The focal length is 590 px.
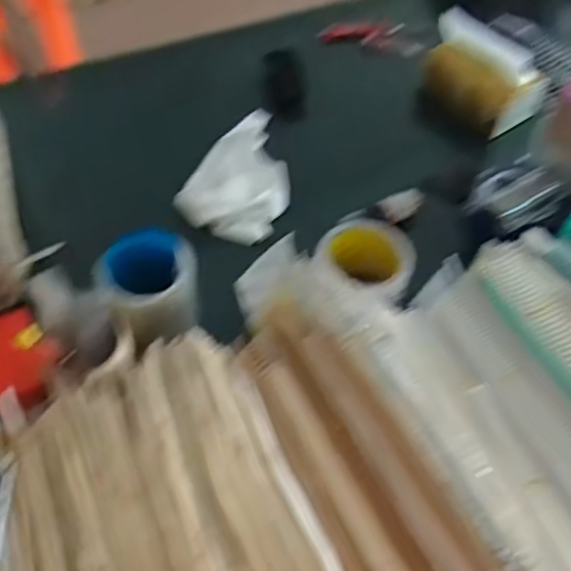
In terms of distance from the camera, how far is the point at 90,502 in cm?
47.4

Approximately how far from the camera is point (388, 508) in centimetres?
48.1

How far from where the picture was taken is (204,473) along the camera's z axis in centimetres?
48.6

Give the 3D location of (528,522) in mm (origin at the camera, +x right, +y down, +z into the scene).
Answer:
(193, 188, 469)

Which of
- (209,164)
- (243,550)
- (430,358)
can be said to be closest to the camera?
(243,550)

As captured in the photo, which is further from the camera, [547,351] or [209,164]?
[209,164]

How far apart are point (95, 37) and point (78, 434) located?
1923 millimetres

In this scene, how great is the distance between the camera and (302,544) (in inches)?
17.86

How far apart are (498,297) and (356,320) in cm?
15.0

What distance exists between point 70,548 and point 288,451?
0.603ft

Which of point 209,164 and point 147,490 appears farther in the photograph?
point 209,164

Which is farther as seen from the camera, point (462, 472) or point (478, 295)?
point (478, 295)

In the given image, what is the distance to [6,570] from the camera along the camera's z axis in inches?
17.10

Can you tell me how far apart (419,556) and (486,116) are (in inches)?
24.97

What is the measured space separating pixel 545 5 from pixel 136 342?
1.010 metres

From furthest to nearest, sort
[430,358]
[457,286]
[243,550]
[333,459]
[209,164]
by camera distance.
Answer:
1. [209,164]
2. [457,286]
3. [430,358]
4. [333,459]
5. [243,550]

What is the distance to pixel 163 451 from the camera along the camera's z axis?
0.496m

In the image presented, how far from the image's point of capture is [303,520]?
0.465 m

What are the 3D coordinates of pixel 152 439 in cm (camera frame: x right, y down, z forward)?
(-11.3, 13.1, 50.3)

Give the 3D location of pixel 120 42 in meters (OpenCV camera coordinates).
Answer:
(-0.580, -0.853, 2.077)

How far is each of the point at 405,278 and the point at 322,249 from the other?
0.321 ft

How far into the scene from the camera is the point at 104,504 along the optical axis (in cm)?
47.3

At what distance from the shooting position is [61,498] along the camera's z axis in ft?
1.557
